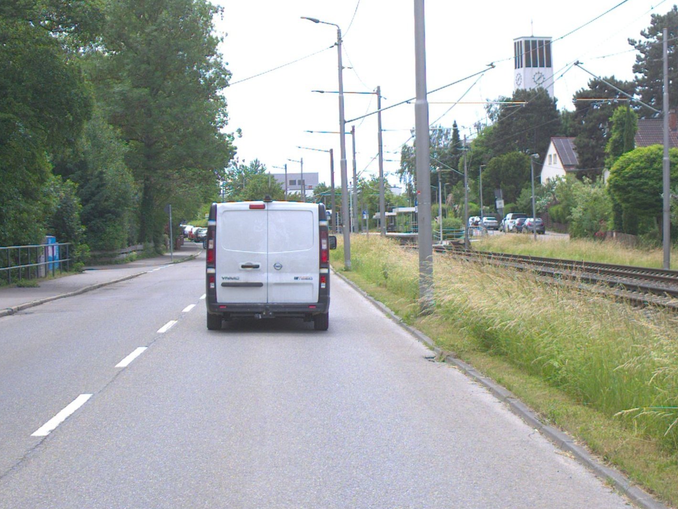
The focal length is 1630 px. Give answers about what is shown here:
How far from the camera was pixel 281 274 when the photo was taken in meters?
23.3

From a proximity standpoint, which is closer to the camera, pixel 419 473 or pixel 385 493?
pixel 385 493

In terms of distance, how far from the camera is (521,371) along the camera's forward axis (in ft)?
56.5

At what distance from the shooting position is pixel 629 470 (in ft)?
33.8

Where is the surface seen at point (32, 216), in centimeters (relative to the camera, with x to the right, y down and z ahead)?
(-987, -121, 5242)

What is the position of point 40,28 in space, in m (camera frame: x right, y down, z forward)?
(-9.24, -6.95, 50.40)

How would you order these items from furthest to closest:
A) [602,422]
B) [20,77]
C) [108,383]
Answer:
[20,77] > [108,383] > [602,422]

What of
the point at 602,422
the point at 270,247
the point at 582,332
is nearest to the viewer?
the point at 602,422

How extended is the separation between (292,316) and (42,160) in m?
31.8

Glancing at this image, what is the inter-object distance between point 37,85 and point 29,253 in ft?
25.8

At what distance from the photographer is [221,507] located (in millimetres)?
9045

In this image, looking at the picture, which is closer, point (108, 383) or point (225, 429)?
point (225, 429)

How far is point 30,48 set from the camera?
2004 inches

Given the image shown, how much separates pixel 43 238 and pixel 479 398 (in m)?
39.8

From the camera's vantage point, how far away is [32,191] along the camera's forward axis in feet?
164

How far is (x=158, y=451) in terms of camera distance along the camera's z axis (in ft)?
37.0

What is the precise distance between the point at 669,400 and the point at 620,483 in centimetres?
155

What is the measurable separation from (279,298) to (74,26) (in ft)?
87.0

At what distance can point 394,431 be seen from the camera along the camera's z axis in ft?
40.9

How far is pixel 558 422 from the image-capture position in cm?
1285

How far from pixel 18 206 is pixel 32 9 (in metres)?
7.00

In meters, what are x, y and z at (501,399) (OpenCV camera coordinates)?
(1.50, 1.32, 15.08)

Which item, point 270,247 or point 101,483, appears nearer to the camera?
point 101,483
